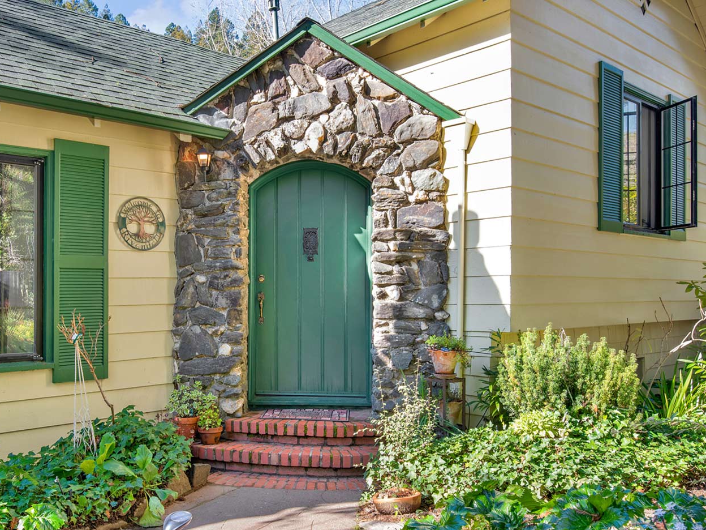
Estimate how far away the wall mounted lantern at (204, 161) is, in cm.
524.6
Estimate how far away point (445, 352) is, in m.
4.434
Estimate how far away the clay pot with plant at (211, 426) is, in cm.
500.4
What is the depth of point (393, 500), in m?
3.615
